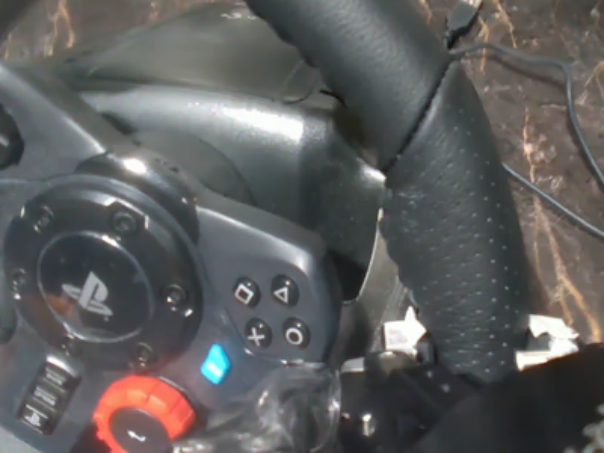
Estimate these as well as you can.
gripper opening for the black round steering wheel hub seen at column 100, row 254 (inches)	2.5
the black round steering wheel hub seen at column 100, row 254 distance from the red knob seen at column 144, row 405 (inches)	2.1
